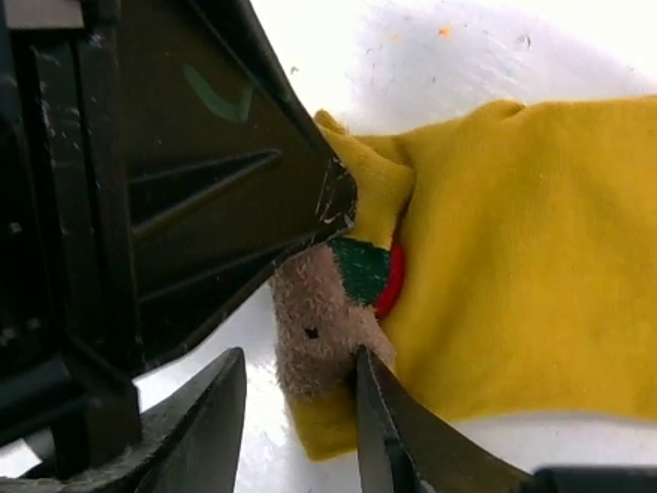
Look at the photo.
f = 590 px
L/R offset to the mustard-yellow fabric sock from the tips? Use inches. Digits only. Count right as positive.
2.8

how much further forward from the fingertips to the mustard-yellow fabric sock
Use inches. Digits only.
0.7

